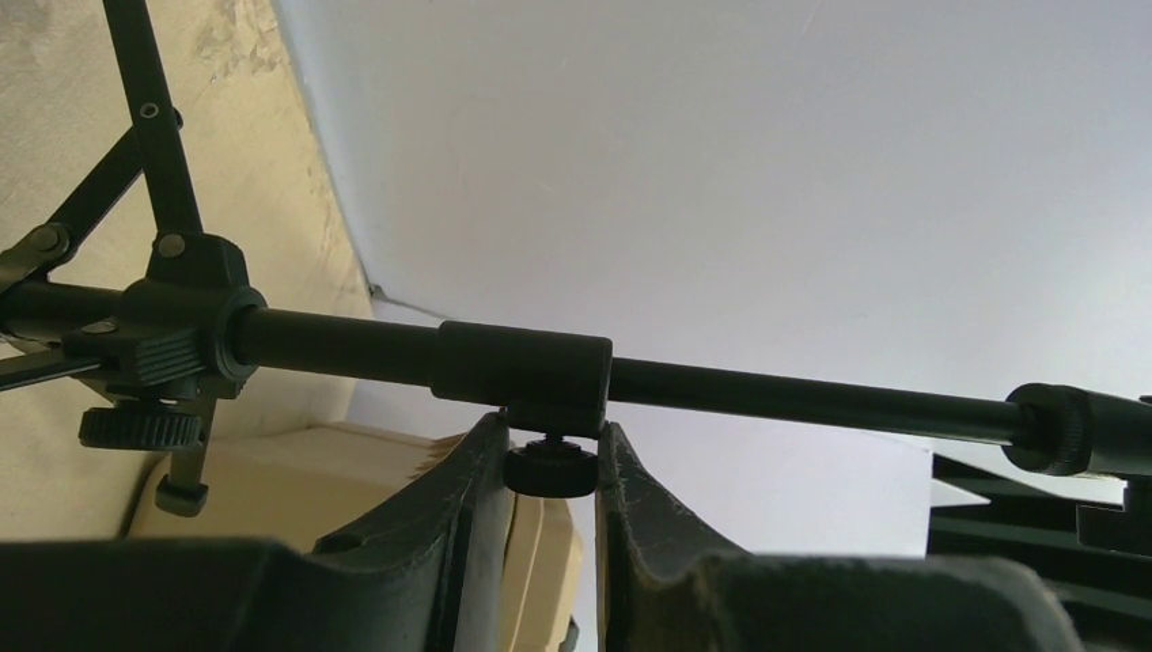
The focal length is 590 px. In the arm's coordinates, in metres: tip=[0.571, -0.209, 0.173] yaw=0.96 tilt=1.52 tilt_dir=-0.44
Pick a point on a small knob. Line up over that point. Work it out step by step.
Small knob: pixel (550, 470)
Where the gripper would land: (187, 355)
Offset right in the image ≈ 0.006 m
Offset up in the image ≈ 0.019 m (measured parallel to the ground, though from here the point appears below the landing spot)
Image right, in the arm's axes = (cos(yaw), sin(yaw)) = (cos(0.96), sin(0.96)) = (0.574, 0.819)
Image up, in the arm's axes = (-sin(yaw), cos(yaw)) = (-0.819, 0.574)
Move = offset right × image right + offset up × image up = 0.006 × (0.574, 0.819) + 0.019 × (-0.819, 0.574) = (-0.012, 0.016) m
Target = tip + move = (0.571, -0.209) + (-0.012, 0.016) = (0.559, -0.193) m
Distance to move = √((-0.012)² + 0.016²) = 0.02000 m
Lined up to begin with (within 0.02 m)? 0.02000 ≥ 0.02, so no
